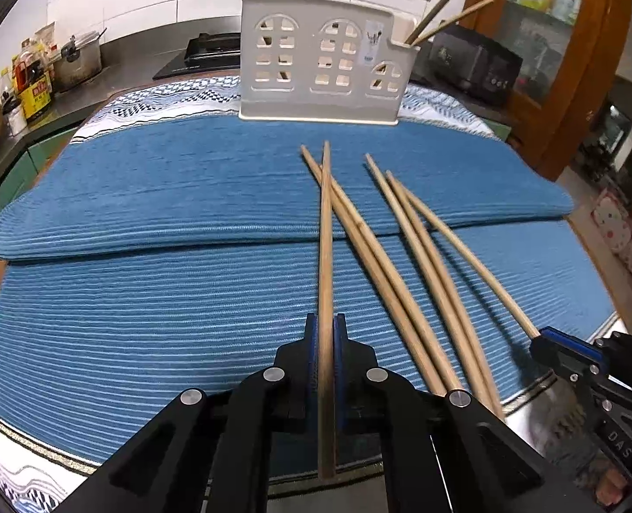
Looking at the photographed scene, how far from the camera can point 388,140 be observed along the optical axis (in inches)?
10.43

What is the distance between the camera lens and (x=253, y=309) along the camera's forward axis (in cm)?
14.5

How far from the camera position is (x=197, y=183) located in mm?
189

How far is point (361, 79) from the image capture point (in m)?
0.236

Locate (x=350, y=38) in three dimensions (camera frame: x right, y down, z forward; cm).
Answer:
(3.1, -21.1, 19.5)

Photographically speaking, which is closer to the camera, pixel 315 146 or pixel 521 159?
pixel 315 146

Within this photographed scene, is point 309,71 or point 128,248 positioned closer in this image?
point 128,248

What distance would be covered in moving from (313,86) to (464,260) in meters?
0.221

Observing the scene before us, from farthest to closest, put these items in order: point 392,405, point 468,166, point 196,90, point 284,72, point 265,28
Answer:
point 196,90 > point 468,166 > point 284,72 > point 265,28 > point 392,405

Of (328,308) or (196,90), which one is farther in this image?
(196,90)

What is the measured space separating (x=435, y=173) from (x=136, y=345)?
0.282 m

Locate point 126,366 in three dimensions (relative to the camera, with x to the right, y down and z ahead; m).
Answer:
(-0.106, 0.061, 0.112)

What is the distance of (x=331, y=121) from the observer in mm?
273

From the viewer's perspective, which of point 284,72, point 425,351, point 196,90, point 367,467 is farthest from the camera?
point 196,90

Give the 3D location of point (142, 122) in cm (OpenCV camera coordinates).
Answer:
(-21.7, -16.5, 25.0)

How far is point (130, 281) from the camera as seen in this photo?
14.2 cm

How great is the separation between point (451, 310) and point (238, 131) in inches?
9.70

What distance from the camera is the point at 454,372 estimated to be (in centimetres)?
12.3

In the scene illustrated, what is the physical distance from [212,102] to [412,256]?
0.983 ft

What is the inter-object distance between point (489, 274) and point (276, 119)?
253 millimetres

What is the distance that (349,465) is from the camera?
9.9 centimetres

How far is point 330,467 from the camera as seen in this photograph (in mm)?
86

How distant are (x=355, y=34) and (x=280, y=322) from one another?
0.855 ft
